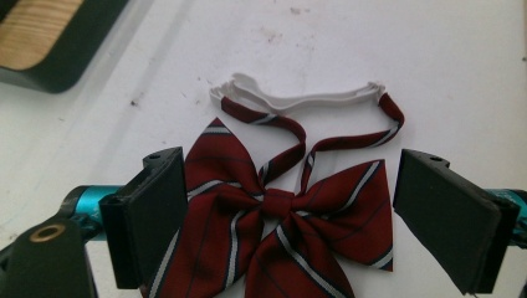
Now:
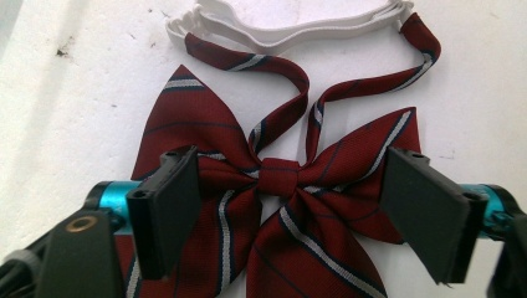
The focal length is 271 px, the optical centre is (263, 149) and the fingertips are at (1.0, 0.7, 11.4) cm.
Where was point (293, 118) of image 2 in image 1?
[293, 161]
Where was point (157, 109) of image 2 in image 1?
[195, 147]
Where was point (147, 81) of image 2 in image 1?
[190, 127]
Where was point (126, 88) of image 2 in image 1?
[174, 131]
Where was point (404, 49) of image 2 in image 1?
[381, 117]
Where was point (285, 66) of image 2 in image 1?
[290, 123]
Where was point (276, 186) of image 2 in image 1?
[275, 209]
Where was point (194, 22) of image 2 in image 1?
[229, 89]
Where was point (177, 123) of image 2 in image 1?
[208, 157]
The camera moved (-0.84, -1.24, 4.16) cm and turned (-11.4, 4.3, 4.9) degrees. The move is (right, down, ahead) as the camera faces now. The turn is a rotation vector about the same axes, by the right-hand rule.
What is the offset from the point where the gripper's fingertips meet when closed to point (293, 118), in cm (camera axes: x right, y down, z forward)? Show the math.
Same point in image 1: (293, 161)
Lens distortion: small
Corrected for the turn = (293, 161) rotated by (11.4, -4.3, -4.9) degrees = (271, 105)
Parallax in x = 271 − 293 = -22 px
Pixels from centre = 271 − 263 = 8 px
Depth = (focal length × move right − pixels from centre × move ahead) / parallax = (271 × (-0.84) − 8 × 4.16) / (-22) = (-227.64 − 33.28) / (-22) = -260.92 / (-22) = 11.9 cm
Right of the camera = (x − centre x) × depth / focal length = (293 − 263) × 11.9 / 271 = 1.3 cm
Down from the camera = (y − centre y) × depth / focal length = (118 − 149) × 11.9 / 271 = -1.4 cm
From the fingertips = (right, down, depth) − fingertips = (1.3, -1.4, 11.9) − (1.0, 0.7, 11.4) = (0.3, -2.1, 0.5) cm
Between the fingers? no
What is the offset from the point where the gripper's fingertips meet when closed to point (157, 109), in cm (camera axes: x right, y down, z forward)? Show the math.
Same point in image 1: (195, 147)
Lens distortion: small, but the parallax is too slight for a reliable depth
Depth ≈ 12.2 cm
Right of the camera = (x − centre x) × depth / focal length = (157 − 263) × 12.2 / 271 = -4.8 cm
Down from the camera = (y − centre y) × depth / focal length = (109 − 149) × 12.2 / 271 = -1.8 cm
From the fingertips = (right, down, depth) − fingertips = (-4.8, -1.8, 12.2) − (1.0, 0.7, 11.4) = (-5.8, -2.5, 0.8) cm
Between the fingers? no
